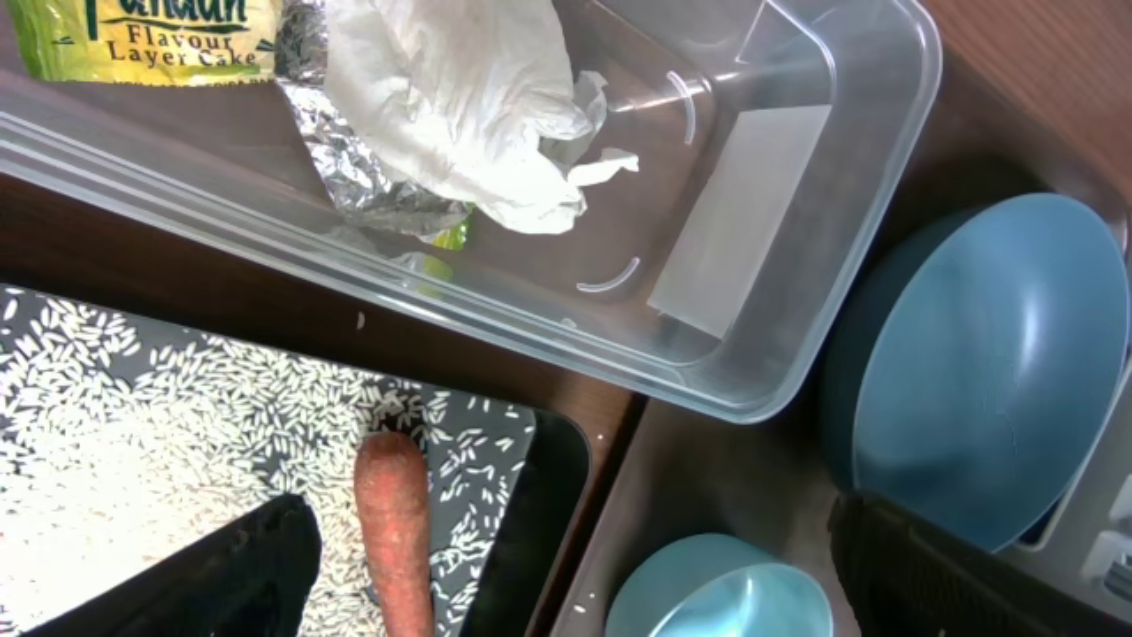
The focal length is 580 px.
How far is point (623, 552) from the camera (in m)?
0.29
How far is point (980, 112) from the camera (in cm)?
30.9
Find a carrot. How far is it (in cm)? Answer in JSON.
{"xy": [391, 475], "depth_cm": 21.1}
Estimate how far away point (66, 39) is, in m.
0.16
